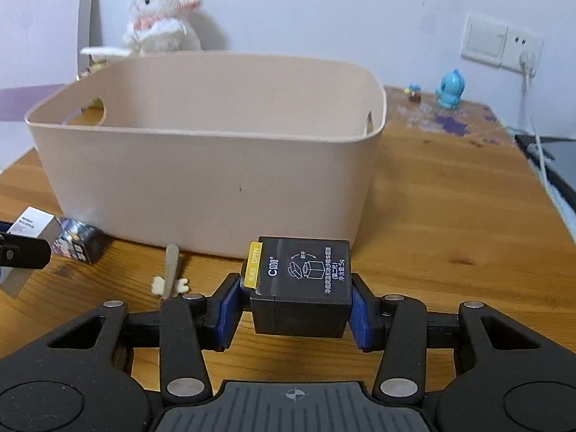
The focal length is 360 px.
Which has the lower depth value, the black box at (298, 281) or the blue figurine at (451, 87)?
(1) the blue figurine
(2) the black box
2
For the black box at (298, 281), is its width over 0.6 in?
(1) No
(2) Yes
2
